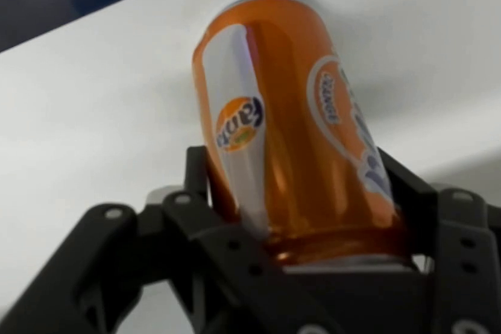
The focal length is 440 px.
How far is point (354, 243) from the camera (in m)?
0.116
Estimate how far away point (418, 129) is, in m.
0.266
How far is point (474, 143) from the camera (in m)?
0.295
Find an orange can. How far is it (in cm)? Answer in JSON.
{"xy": [300, 184], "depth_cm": 12.5}
